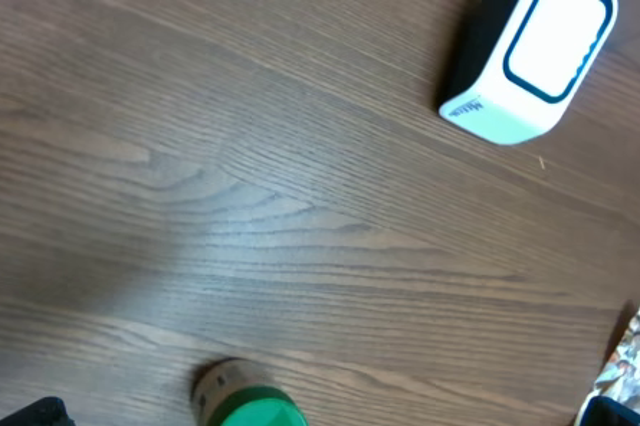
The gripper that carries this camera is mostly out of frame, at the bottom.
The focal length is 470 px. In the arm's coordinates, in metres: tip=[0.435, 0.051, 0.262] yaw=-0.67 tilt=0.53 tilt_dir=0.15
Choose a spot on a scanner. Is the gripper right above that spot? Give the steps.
Scanner: pixel (528, 58)
Where the gripper would land: (164, 276)
Gap right in the picture ≈ 0.263 m
Gap up in the picture ≈ 0.167 m
Picture right, in the arm's axes = (cos(yaw), sin(yaw)) = (cos(-0.67), sin(-0.67)) = (0.784, -0.621)
Picture up, in the arm's axes = (-sin(yaw), cos(yaw)) = (0.621, 0.784)
Move = gap right · picture right + gap up · picture up = 0.263 · (0.784, -0.621) + 0.167 · (0.621, 0.784) = (0.310, -0.032) m
Goal = tip + move = (0.435, 0.051) + (0.310, -0.032) = (0.745, 0.019) m
Distance to move = √(0.310² + (-0.032)²) = 0.312 m
Lined up (within 0.02 m)? 0.312 ≥ 0.02, so no
